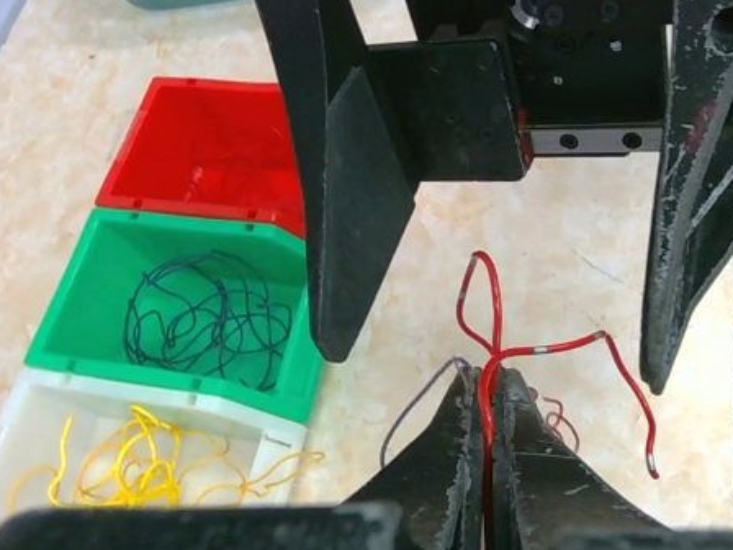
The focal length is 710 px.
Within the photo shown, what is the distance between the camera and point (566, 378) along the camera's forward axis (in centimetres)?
47.8

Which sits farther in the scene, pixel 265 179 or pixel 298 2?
pixel 265 179

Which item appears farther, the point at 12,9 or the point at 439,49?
the point at 12,9

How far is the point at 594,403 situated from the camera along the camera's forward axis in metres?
0.465

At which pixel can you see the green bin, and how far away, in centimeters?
(170, 382), 46.6 centimeters

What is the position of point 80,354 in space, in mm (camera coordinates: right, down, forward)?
(-194, 55, 528)

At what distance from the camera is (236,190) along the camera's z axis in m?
0.623

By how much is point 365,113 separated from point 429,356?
1.071 ft

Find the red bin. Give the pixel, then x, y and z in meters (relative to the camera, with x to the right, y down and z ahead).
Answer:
(203, 149), at (-0.133, -0.105, 0.632)

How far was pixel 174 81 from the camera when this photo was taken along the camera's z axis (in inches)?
23.10

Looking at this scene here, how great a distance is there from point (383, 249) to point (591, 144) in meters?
0.072

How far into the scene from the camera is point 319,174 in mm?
192

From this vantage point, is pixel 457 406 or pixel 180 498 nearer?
pixel 457 406

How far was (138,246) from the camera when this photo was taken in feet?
1.843

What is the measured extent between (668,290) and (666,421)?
0.342m

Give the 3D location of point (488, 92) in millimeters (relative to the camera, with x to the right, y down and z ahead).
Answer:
(36, -53, 206)

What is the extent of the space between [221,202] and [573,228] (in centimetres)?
29.3

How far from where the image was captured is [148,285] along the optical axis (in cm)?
58.0

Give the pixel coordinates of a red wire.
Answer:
[493, 313]

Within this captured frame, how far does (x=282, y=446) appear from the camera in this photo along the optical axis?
1.548 ft

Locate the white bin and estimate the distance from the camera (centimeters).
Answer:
(7, 452), 48.3 centimeters
